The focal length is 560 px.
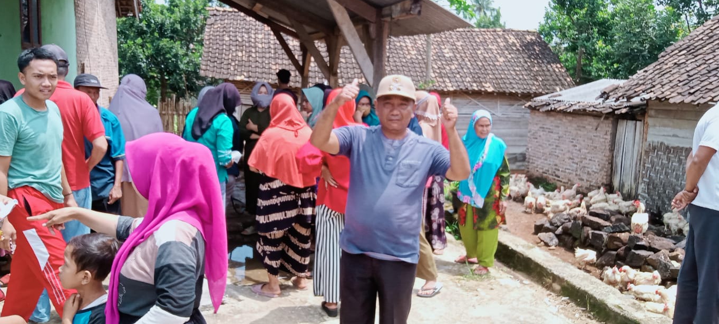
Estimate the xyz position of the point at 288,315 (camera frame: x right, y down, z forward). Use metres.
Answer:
(-0.53, 1.15, 4.14)

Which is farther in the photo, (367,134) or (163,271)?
(367,134)

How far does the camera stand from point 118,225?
229cm

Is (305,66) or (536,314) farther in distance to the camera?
(305,66)

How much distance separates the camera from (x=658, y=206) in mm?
9415

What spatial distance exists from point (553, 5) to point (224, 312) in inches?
689

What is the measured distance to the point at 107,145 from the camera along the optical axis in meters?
3.78

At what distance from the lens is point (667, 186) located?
9.28 m

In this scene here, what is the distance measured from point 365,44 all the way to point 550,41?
1610cm

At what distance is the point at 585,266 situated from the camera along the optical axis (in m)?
6.40

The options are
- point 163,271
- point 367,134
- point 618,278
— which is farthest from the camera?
point 618,278

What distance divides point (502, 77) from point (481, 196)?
13.8 m

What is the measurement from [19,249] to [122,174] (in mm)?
1488

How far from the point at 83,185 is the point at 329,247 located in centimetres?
174

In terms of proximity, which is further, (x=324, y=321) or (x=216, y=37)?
(x=216, y=37)

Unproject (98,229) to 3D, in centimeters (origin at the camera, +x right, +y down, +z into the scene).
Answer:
(-109, 28, 228)

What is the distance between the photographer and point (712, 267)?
3563 mm

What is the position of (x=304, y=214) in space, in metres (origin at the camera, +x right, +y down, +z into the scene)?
(-0.45, 0.43, 4.52)

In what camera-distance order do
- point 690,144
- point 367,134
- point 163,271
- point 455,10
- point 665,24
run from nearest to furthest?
1. point 163,271
2. point 367,134
3. point 690,144
4. point 665,24
5. point 455,10

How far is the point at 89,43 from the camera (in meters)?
11.4

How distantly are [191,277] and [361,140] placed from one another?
1.25 meters

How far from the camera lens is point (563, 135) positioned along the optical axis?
1318 centimetres

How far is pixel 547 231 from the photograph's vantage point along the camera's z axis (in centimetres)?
781
